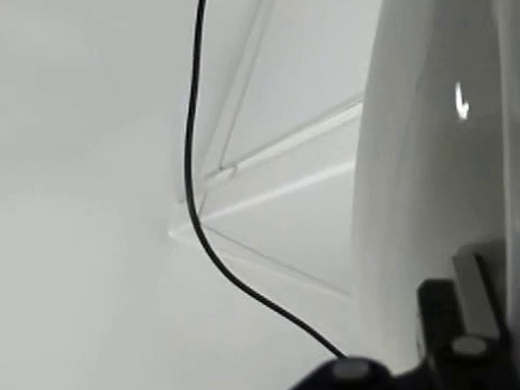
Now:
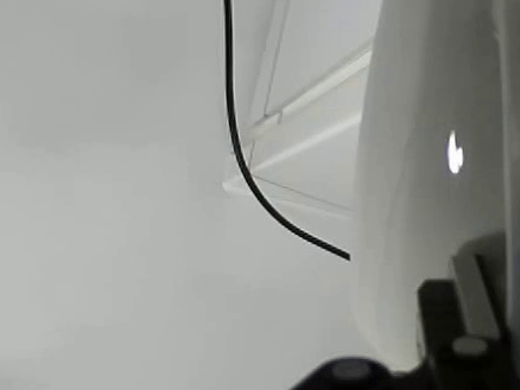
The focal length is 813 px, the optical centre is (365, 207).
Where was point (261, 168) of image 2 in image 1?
[212, 218]
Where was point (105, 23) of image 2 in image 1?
[71, 62]
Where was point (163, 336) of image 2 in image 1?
[91, 377]
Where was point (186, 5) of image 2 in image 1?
[154, 54]
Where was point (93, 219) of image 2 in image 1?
[34, 253]
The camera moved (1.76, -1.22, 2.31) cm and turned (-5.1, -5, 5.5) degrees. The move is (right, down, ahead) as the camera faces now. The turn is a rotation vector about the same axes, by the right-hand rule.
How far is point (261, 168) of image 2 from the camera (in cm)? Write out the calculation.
Match in image 1: (212, 218)
Lens distortion: small
Without the rotation = (212, 218) rotated by (5.1, 5, -5.5) degrees = (282, 157)
Parallax in x = 282 - 261 = 21 px
Pixels from centre = 282 - 365 = -83 px
Depth = (focal length · move right - pixels from centre · move ahead) / parallax = (813 · 1.76 - (-83) · 2.31) / 21 = (1430.88 - (-191.73)) / 21 = 1622.61 / 21 = 77.3 cm
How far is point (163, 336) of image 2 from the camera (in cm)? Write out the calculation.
Match in image 1: (91, 377)
Lens distortion: small
Without the rotation = (91, 377) rotated by (5.1, 5, -5.5) degrees = (185, 321)
Parallax in x = 185 - 163 = 22 px
Pixels from centre = 185 - 365 = -180 px
Depth = (focal length · move right - pixels from centre · move ahead) / parallax = (813 · 1.76 - (-180) · 2.31) / 22 = (1430.88 - (-415.8)) / 22 = 1846.68 / 22 = 83.9 cm
